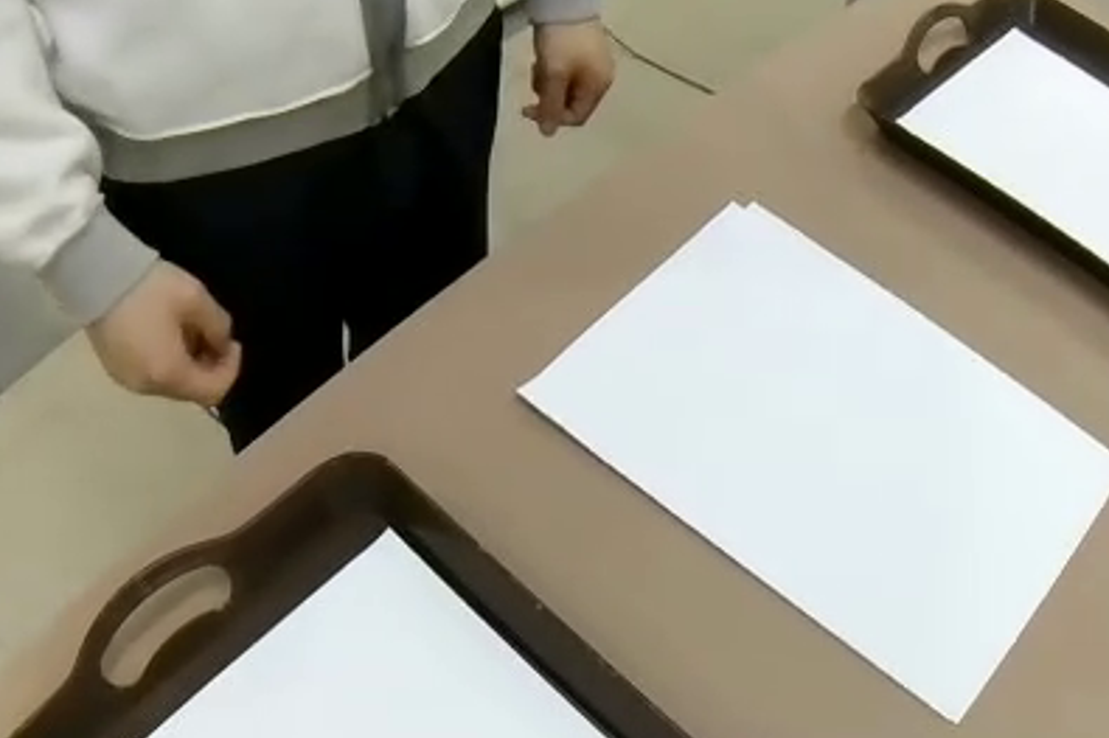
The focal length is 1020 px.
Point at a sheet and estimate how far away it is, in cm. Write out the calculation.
Pixel: (829, 436)
Edges: (633, 292), (1044, 596)
Span in pixels = √((1044 − 633)² + (596 − 292)²) = 511 px
True span ≈ 30.1 cm
Depth = focal length × true span ÷ span in pixels = 1020 × 30.1 ÷ 511 = 60.1 cm
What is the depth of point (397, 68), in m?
0.626
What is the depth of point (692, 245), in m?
0.630
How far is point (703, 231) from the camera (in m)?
0.636
